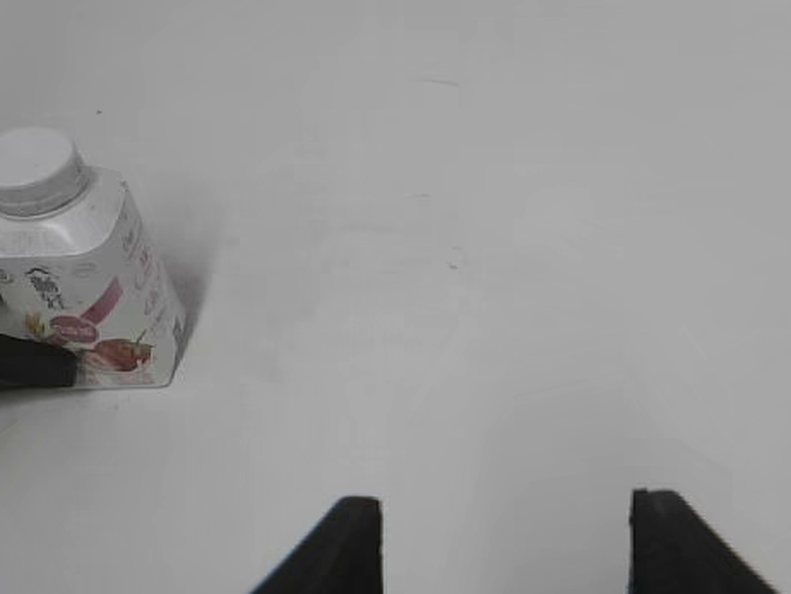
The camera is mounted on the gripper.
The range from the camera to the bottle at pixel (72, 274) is 35.2 cm.
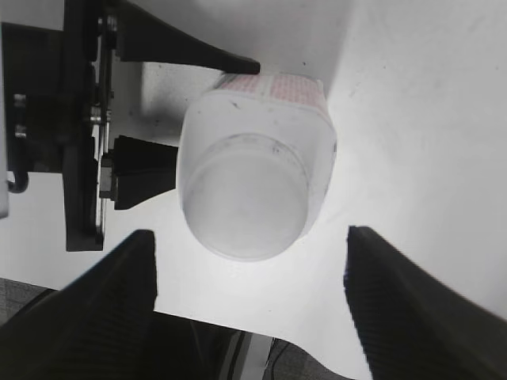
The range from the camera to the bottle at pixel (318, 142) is 13.4 cm.
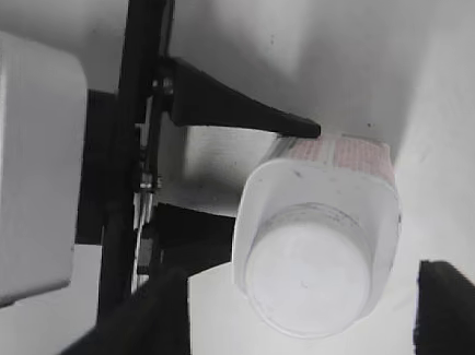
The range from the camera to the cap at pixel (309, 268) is 16.1 cm.
